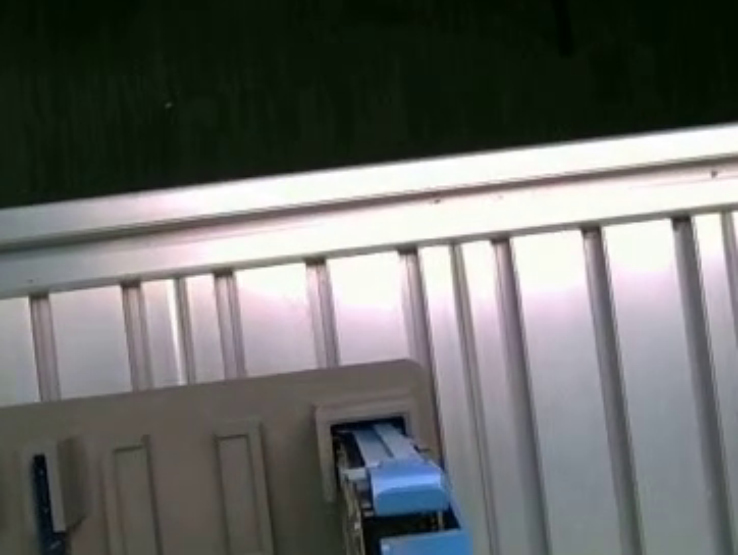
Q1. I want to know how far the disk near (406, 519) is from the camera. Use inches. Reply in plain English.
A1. From the lens, the disk near (406, 519) is about 7.3 inches away.

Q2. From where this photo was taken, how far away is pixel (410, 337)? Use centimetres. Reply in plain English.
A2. Pixel (410, 337) has a depth from the camera of 34.5 centimetres.

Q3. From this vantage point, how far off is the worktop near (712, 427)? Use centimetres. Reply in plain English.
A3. The distance between the lens and the worktop near (712, 427) is 34.8 centimetres.

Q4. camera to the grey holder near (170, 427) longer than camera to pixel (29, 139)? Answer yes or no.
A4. No.

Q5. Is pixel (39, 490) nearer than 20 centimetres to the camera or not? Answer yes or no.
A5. No.

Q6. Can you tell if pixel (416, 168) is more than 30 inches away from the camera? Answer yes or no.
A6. No.

